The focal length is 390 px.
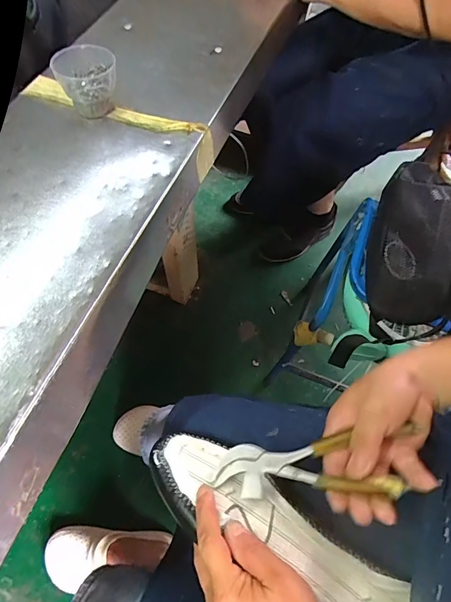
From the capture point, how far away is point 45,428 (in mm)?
293

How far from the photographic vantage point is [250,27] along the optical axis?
2.205 ft

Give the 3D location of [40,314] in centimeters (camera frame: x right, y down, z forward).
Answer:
(-15.4, 1.1, 32.2)

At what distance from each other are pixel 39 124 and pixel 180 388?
69.5 centimetres

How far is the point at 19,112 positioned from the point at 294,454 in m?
0.48

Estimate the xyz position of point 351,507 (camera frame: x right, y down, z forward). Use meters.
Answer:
(0.108, 0.176, 0.330)

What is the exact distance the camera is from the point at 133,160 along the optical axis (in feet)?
1.32

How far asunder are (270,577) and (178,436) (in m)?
0.15

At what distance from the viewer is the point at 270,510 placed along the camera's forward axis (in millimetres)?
350

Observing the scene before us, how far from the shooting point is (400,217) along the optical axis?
1.861ft

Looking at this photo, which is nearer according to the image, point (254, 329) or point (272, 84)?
point (272, 84)

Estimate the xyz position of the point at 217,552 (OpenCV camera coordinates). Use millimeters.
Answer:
(-6, 198, 304)

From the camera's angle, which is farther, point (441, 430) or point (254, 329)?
point (254, 329)

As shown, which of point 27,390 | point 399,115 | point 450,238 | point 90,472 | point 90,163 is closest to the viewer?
point 27,390

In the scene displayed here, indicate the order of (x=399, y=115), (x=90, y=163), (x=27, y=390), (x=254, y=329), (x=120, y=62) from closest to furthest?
(x=27, y=390)
(x=90, y=163)
(x=120, y=62)
(x=399, y=115)
(x=254, y=329)

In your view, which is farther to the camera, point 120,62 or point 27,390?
point 120,62

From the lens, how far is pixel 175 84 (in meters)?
0.47

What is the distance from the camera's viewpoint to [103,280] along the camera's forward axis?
13.16 inches

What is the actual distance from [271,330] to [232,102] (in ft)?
1.90

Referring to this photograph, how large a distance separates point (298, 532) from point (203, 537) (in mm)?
93

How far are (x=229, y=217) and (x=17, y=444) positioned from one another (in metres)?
1.06

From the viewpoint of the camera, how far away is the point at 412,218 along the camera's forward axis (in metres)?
0.57

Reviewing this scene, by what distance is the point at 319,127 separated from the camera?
773 mm
